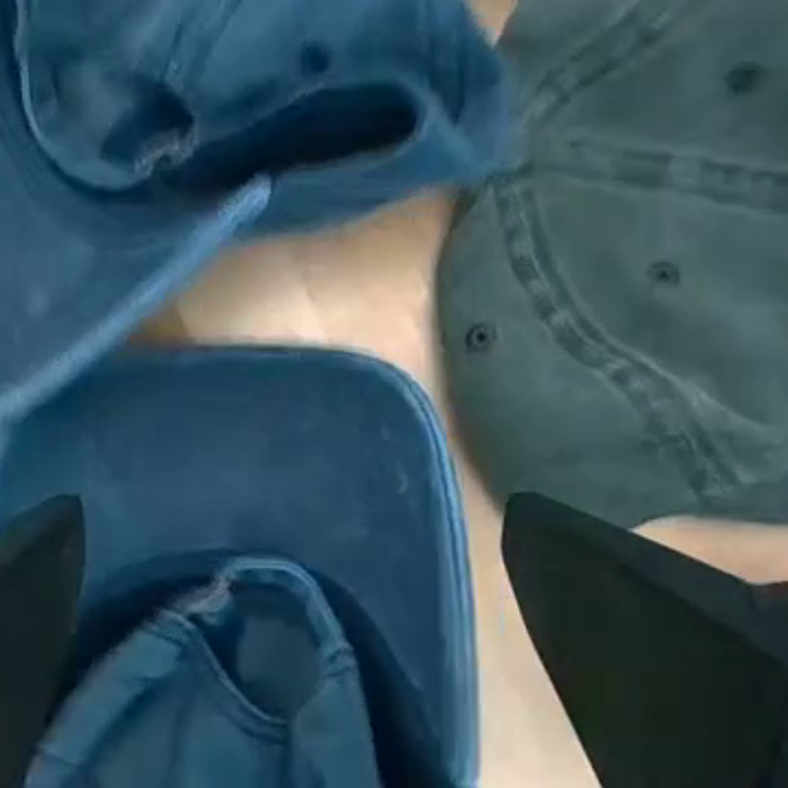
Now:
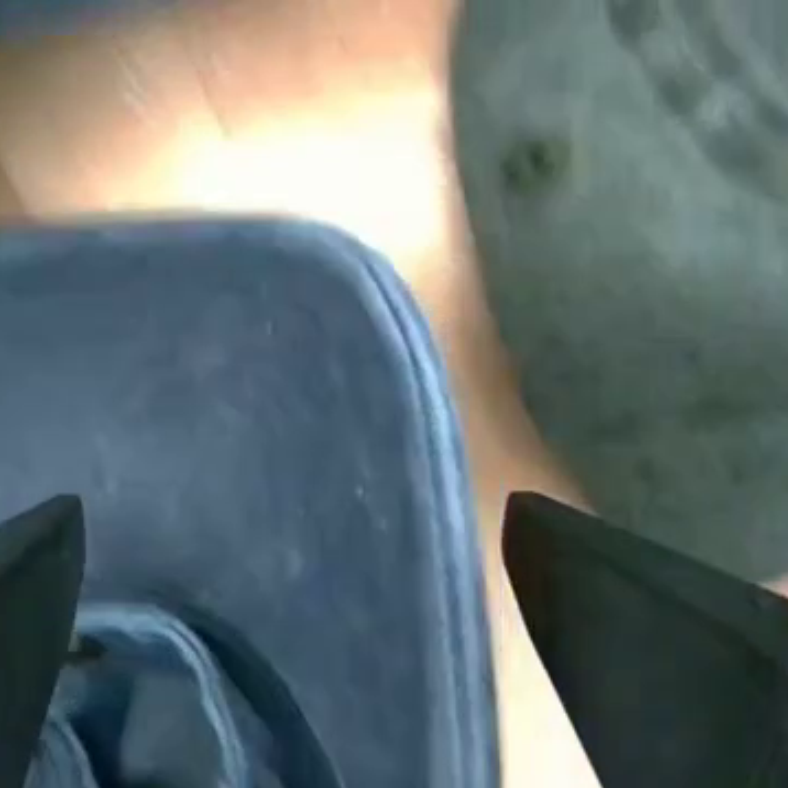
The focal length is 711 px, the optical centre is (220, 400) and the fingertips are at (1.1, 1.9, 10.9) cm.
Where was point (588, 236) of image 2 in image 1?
[506, 373]
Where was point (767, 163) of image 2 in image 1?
[587, 345]
